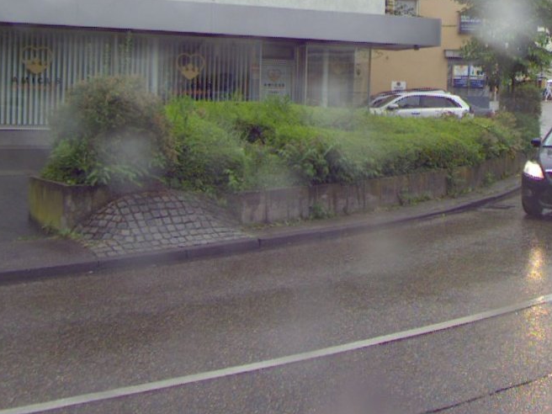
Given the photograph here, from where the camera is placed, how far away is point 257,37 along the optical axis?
19724mm

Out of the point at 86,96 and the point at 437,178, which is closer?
the point at 86,96

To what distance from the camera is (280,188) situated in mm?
10645

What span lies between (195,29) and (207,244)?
35.4 feet

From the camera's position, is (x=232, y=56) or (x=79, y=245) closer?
(x=79, y=245)

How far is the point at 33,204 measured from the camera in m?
9.87

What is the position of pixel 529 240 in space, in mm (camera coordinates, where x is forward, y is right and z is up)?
(11891, 3638, -457)

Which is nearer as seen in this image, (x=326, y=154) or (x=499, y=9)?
(x=326, y=154)

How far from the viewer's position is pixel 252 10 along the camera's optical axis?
61.3 feet

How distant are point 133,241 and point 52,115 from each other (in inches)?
73.0

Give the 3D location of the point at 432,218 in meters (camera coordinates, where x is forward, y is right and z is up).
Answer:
(13.61, 2.57, -0.17)

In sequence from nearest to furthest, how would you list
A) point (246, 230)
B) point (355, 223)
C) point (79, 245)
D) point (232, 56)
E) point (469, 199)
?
point (79, 245) < point (246, 230) < point (355, 223) < point (469, 199) < point (232, 56)

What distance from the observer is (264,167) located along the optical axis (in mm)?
11178

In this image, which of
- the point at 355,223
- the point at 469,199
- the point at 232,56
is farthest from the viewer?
the point at 232,56

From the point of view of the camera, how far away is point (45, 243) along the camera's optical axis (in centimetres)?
923

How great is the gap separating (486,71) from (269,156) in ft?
30.6

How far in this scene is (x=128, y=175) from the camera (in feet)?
31.5

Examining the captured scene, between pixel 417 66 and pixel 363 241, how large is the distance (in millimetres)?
22934

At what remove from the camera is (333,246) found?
37.5 ft

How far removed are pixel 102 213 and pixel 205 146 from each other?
1691mm

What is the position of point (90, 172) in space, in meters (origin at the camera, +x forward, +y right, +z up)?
(9.37, -2.06, 0.38)

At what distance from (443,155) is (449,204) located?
55.0 inches

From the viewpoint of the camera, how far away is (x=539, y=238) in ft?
39.2
